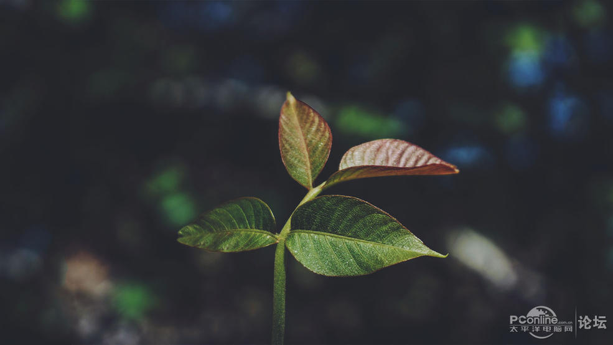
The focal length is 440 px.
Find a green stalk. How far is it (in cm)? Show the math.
Location: (282, 273)
Endpoints: (272, 342), (312, 188)
Apparent span = sqrt((312 - 272)**2 + (342 - 188)**2) = 159 px
True span ~ 4.9 cm
Distance from the camera = focal length * true span / apparent span = 440 * 4.9 / 159 = 13.6 cm
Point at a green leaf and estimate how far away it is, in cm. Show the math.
Location: (349, 238)
Endpoints: (292, 230), (445, 255)
Apparent span = sqrt((445 - 292)**2 + (255 - 230)**2) = 155 px
True span ~ 5.0 cm
Distance from the camera = focal length * true span / apparent span = 440 * 5.0 / 155 = 14.2 cm
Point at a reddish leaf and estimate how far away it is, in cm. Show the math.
Location: (388, 161)
Endpoints: (340, 164), (453, 165)
Apparent span = sqrt((453 - 340)**2 + (165 - 164)**2) = 113 px
True span ~ 3.9 cm
Distance from the camera = focal length * true span / apparent span = 440 * 3.9 / 113 = 15.2 cm
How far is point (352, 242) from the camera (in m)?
0.145
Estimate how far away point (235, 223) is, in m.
0.149
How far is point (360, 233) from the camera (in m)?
0.143
